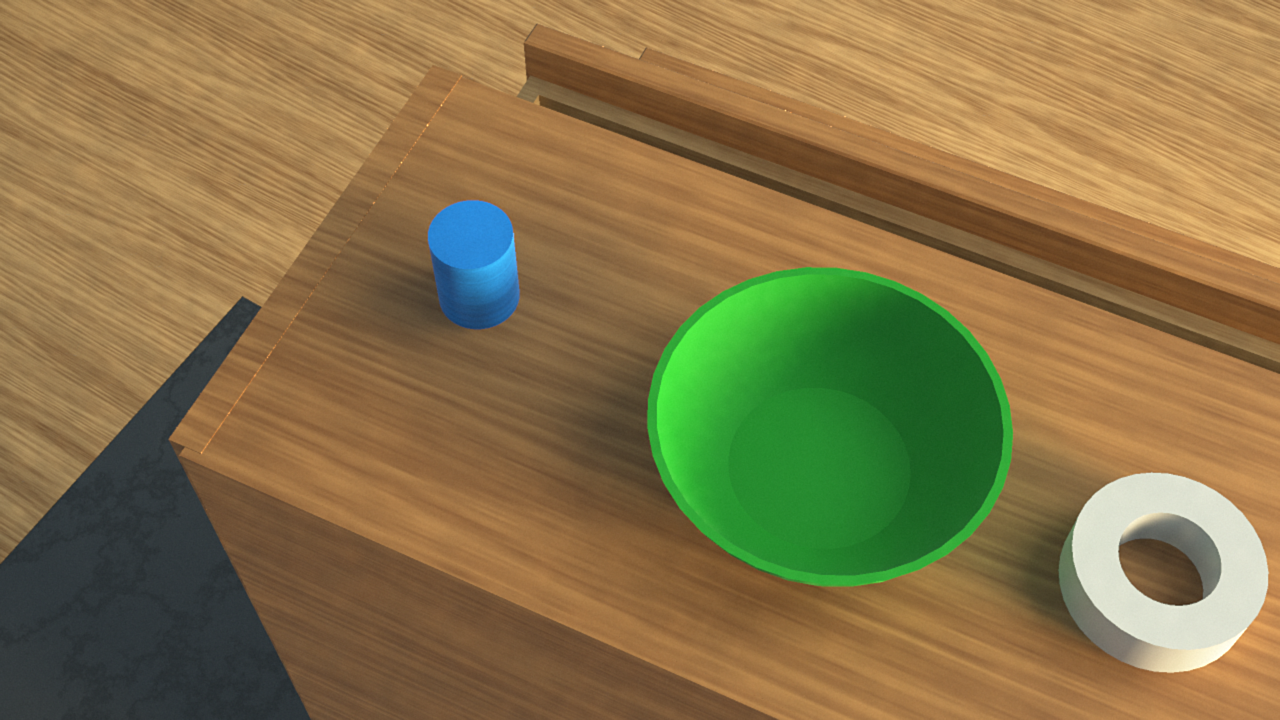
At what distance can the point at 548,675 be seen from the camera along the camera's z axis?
1.836 feet

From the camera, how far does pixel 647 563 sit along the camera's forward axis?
0.523 meters

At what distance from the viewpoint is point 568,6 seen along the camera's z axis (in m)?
2.602

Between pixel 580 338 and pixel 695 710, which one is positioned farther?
pixel 580 338

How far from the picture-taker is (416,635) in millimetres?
590

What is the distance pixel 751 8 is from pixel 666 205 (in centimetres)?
207.3

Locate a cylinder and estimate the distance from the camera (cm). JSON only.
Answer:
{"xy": [474, 264], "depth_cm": 54.0}

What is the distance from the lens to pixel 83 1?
2.605 m

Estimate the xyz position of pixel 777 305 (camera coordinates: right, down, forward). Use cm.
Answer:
(4.6, -1.8, 54.3)

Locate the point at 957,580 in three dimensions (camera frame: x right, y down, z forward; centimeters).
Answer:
(10.3, 7.1, 52.0)

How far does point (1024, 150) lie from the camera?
244.9 cm

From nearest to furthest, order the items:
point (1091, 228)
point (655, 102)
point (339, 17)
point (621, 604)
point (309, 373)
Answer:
point (621, 604) < point (309, 373) < point (1091, 228) < point (655, 102) < point (339, 17)

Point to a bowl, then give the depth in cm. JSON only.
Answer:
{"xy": [830, 426], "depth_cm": 54.6}

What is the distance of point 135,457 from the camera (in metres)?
1.253

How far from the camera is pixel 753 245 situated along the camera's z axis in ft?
1.936

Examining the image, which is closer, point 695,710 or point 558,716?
point 695,710

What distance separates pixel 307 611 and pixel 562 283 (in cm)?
16.8

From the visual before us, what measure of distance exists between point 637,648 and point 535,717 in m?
0.115

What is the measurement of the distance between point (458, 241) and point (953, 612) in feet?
0.670
